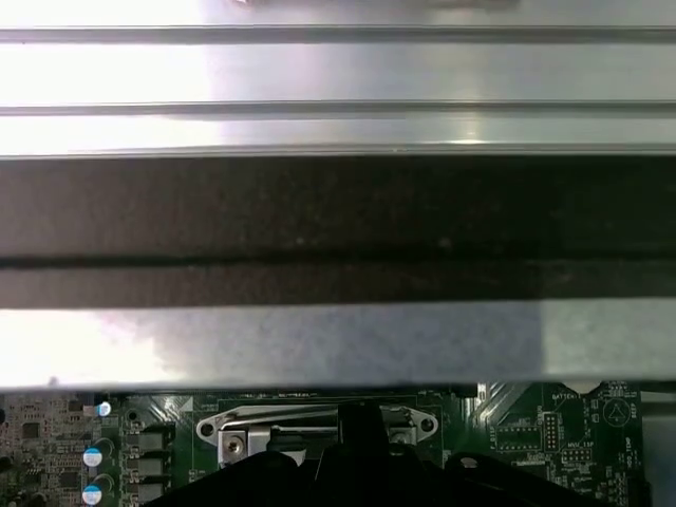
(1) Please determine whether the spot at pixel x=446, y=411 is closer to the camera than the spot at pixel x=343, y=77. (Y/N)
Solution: Y
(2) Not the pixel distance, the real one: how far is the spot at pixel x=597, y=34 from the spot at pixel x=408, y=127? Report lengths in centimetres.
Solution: 11.0
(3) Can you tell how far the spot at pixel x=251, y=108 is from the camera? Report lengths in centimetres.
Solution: 21.2
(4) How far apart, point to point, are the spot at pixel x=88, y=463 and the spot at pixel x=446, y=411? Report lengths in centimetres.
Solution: 14.9
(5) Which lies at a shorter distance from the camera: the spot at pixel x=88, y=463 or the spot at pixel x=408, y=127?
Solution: spot at pixel x=88, y=463
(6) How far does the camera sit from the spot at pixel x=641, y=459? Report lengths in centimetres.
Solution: 18.2
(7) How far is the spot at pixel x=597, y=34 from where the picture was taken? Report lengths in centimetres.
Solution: 21.6
